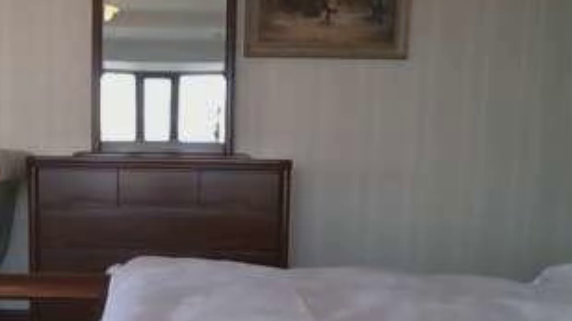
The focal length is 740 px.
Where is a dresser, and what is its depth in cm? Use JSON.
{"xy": [99, 210], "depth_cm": 323.4}
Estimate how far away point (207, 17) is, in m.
3.556
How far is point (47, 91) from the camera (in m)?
3.643
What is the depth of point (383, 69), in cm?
361.5
